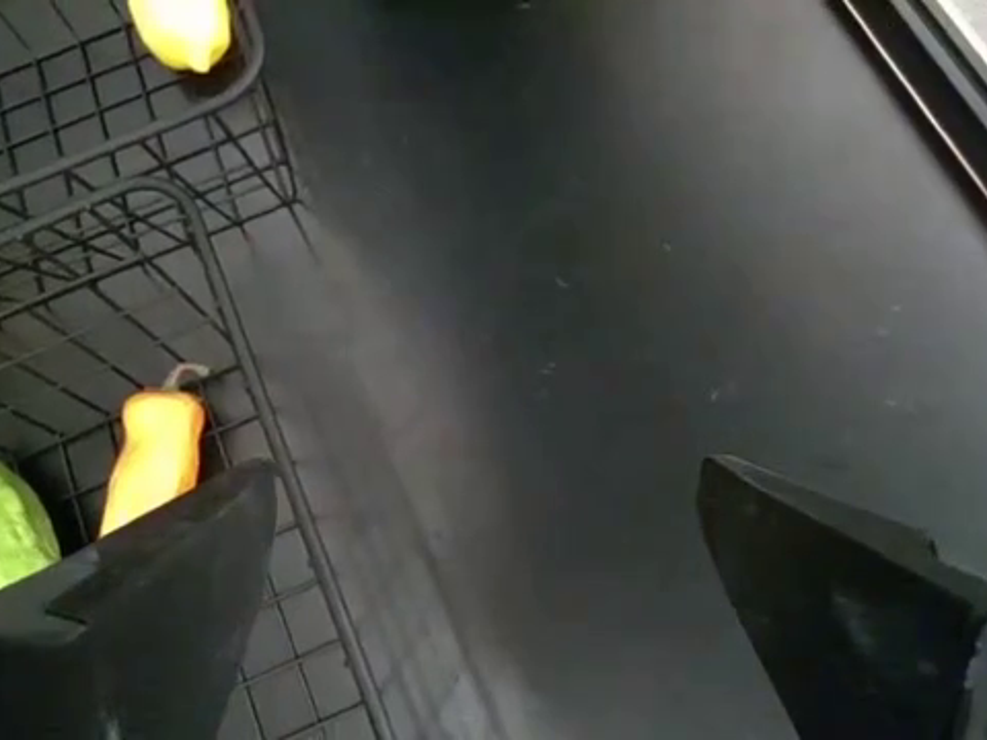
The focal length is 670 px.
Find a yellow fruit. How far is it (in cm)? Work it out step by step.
Location: (192, 54)
Edges: (140, 37), (229, 37)
Size in the image = 229 - 140 = 89 px
Real size ≈ 4.7 cm
Depth = focal length * real size / size in the image = 670 * 4.7 / 89 = 35.4 cm
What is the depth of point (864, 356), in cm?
31.4
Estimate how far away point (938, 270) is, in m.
0.321
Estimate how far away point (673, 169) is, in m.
0.348
